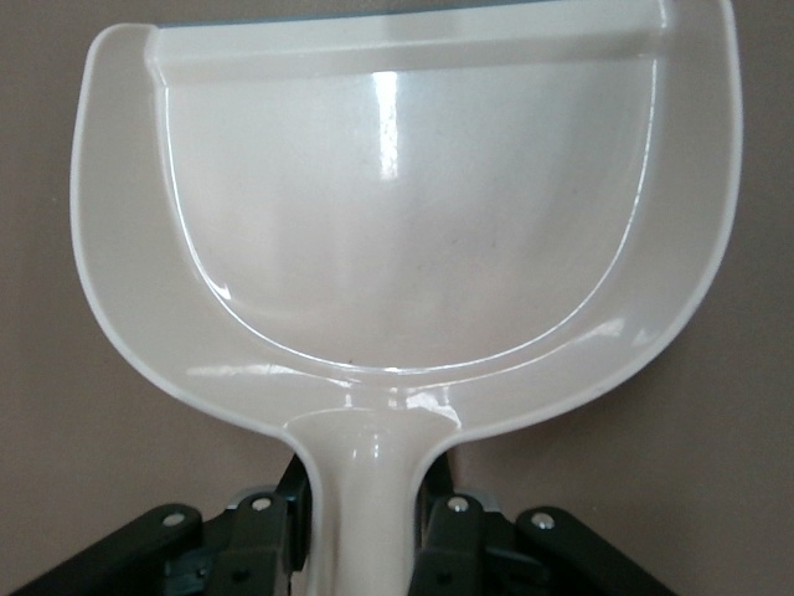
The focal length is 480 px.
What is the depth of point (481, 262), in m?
0.20
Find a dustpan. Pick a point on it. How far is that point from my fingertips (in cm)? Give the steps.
Where the fingertips would meet: pixel (370, 485), depth: about 16.4 cm
Dustpan: pixel (385, 239), depth: about 20.1 cm
Ahead = object depth - fingertip depth = 20.1 - 16.4 = 3.7 cm
Right of the fingertips: about 0.4 cm
Down from the fingertips: about -8.9 cm
Total distance = sqrt(ahead^2 + right^2 + down^2) = sqrt(3.7^2 + 0.4^2 + (-8.9)^2) = 9.6 cm
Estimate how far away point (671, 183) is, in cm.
18.3
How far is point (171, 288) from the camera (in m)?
0.19
